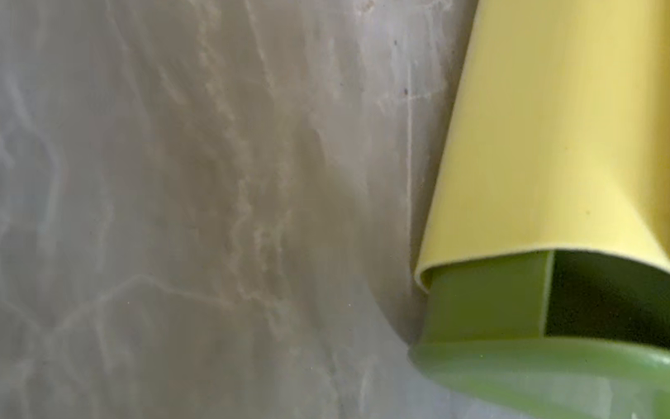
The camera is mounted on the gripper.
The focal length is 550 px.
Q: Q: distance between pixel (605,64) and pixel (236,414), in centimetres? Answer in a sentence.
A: As the crow flies, pixel (605,64) to pixel (236,414) is 10.2 centimetres.
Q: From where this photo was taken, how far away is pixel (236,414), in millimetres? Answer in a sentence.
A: Pixel (236,414) lies at roughly 122 millimetres from the camera.
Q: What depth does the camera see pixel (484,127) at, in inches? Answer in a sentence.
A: Pixel (484,127) has a depth from the camera of 5.1 inches.
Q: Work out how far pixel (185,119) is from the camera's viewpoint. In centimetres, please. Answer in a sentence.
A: Along the camera's viewing axis, pixel (185,119) is 12.7 centimetres out.
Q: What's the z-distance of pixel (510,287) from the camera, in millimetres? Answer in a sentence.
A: In this image, the depth of pixel (510,287) is roughly 106 millimetres.
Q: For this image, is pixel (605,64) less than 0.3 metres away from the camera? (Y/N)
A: Y
